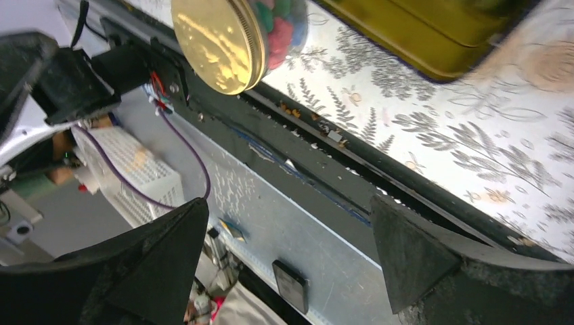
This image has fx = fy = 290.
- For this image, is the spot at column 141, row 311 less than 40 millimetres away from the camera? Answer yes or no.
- No.
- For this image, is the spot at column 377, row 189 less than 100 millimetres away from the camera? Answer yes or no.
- No.
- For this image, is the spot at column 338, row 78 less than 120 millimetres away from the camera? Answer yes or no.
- No.
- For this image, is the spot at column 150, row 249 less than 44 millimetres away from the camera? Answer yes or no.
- No.
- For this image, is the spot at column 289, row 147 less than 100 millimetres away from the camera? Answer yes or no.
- No.
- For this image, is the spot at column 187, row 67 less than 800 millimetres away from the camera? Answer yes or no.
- Yes.
